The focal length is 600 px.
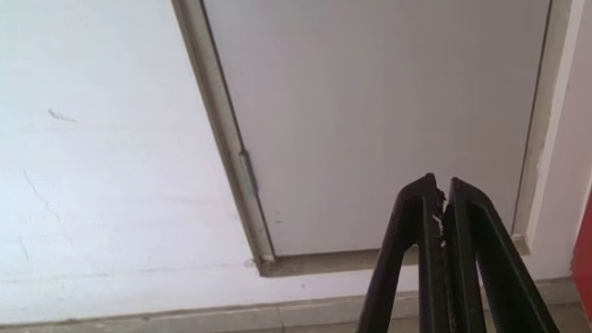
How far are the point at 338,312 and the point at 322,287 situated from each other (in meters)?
0.089

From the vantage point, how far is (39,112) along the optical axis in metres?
1.019

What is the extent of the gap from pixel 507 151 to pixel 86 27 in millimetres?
705

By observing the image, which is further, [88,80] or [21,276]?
[21,276]

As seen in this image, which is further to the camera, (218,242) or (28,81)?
(218,242)

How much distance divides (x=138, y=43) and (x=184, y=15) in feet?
0.258

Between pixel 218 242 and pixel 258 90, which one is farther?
pixel 218 242

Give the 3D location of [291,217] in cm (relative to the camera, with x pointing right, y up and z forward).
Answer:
(-0.3, -9.9, 119.8)

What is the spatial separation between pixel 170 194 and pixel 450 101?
0.523m

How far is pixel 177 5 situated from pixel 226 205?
0.393 meters

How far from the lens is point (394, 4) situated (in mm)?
882

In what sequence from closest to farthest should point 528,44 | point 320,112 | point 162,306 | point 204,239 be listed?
point 528,44 < point 320,112 < point 204,239 < point 162,306

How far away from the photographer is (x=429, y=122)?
40.22 inches

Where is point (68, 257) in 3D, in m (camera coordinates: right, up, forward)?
(-0.443, -0.184, 1.265)

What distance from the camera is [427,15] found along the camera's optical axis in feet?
2.916

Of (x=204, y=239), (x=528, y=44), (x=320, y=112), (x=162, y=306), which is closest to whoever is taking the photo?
(x=528, y=44)

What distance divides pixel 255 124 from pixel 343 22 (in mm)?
241

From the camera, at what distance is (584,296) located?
3.640 ft

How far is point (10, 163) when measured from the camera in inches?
43.21

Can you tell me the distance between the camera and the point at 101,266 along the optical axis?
128.0 centimetres

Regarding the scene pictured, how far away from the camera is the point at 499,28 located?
0.895 m

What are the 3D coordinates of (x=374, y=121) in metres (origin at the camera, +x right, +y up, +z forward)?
(0.137, 0.077, 1.025)

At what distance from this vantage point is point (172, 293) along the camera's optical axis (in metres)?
1.339
